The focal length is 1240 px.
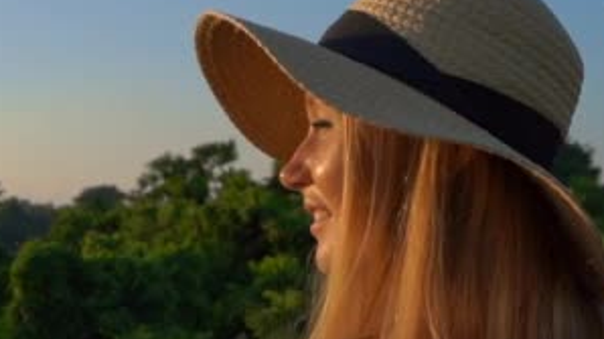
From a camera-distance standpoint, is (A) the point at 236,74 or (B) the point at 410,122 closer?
(B) the point at 410,122

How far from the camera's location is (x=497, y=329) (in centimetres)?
115

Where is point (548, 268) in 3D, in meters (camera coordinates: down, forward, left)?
(0.10, 1.23, -0.24)

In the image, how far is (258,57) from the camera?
170 cm

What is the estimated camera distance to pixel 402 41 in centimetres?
126

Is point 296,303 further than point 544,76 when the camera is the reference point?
Yes

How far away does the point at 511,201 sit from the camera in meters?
1.24

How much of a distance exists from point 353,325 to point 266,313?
11.8 meters

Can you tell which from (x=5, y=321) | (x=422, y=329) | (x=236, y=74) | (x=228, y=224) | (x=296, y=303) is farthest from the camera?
(x=228, y=224)

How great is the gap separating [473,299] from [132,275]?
1652cm

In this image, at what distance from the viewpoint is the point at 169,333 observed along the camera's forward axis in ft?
46.6

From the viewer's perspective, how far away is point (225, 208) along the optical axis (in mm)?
20466

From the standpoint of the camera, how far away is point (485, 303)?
1167 mm

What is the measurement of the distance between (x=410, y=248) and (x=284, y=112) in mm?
618

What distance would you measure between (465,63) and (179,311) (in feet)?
54.5

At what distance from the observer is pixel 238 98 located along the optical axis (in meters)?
1.75

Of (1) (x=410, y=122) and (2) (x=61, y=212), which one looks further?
(2) (x=61, y=212)

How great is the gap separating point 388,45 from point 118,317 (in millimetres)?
15231

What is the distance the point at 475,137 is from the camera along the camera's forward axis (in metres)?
1.17

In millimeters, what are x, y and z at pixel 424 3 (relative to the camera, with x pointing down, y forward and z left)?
(-167, 1267, -122)

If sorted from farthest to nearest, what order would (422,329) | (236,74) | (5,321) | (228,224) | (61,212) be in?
1. (61,212)
2. (228,224)
3. (5,321)
4. (236,74)
5. (422,329)

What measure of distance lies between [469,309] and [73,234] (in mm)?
26028

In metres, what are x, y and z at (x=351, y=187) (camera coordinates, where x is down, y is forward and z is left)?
(0.02, 1.23, -0.05)
